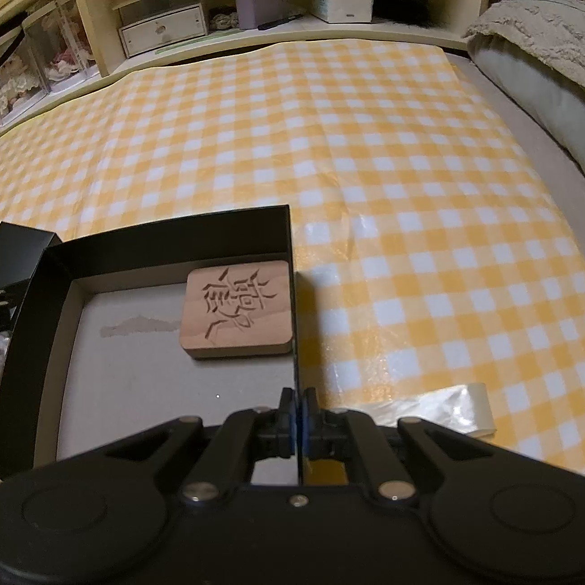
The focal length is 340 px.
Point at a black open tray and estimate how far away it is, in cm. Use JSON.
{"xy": [168, 239], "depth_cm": 21.6}
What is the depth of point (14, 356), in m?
0.166
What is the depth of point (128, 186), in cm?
30.9
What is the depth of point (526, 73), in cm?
30.0
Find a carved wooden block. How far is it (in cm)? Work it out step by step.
Location: (238, 308)
Edge pixels: (181, 312), (292, 307)
Size in the image = sqrt((292 - 181)^2 + (312 - 307)^2) = 111 px
Real size: about 7.5 cm
Distance = focal length * real size / size in the image = 340 * 7.5 / 111 = 23.0 cm
